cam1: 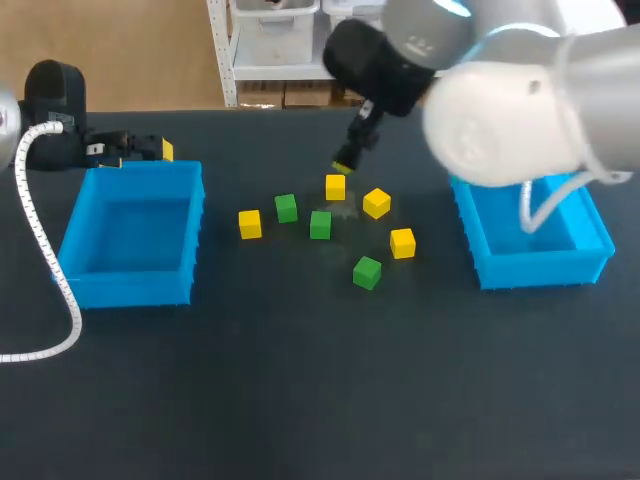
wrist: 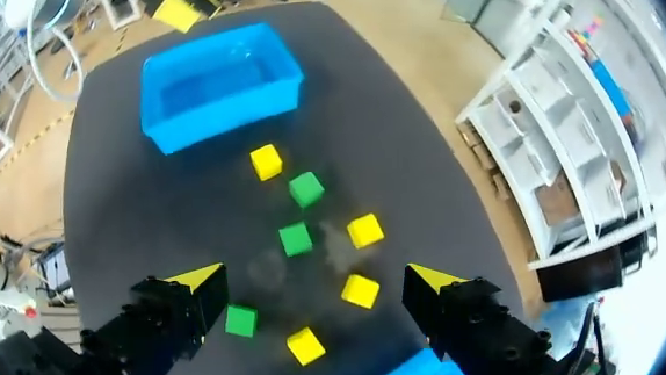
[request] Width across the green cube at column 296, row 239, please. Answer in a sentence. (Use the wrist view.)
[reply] I'd put it at 3.2 centimeters.
